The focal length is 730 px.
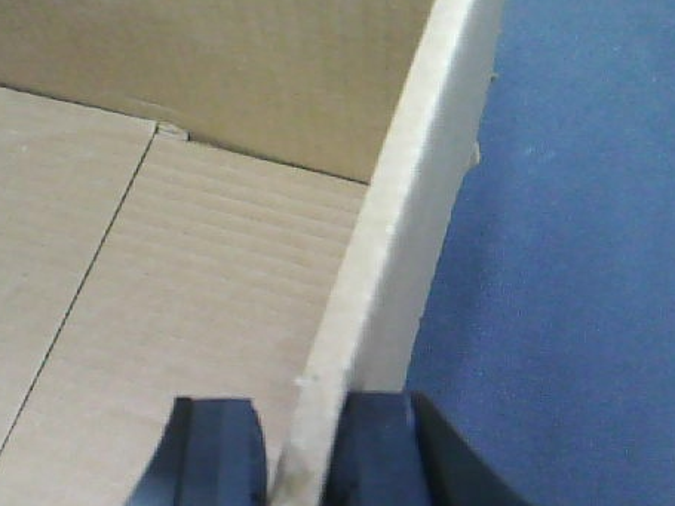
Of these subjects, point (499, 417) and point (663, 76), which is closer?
point (499, 417)

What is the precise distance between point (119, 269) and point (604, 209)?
14.25 inches

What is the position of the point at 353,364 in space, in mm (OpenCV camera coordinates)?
(2, 15, 102)

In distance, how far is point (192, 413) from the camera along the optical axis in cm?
9.9

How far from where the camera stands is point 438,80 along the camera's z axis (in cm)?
11.4

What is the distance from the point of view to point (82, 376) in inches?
12.03

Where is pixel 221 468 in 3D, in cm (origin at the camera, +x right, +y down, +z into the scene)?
(-1.4, 2.6, 8.9)

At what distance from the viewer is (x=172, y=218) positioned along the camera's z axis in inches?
13.21

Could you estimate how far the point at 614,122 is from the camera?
58.5 centimetres

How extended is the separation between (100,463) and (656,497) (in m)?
0.33

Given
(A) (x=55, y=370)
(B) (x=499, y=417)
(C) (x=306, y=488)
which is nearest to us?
(C) (x=306, y=488)

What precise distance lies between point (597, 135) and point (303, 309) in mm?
354

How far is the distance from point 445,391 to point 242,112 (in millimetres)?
241

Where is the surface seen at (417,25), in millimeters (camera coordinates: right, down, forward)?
(26, -74, 242)

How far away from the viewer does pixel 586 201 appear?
0.55 m

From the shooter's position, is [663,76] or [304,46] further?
[663,76]

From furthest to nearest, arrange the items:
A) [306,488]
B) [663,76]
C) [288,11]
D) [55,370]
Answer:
[663,76], [55,370], [288,11], [306,488]

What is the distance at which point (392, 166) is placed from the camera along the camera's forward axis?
0.11 m

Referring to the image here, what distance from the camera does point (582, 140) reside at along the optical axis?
581mm

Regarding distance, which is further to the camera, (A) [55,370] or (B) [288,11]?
(A) [55,370]

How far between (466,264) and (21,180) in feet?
0.98

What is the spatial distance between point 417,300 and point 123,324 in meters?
0.15

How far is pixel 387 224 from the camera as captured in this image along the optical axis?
105mm
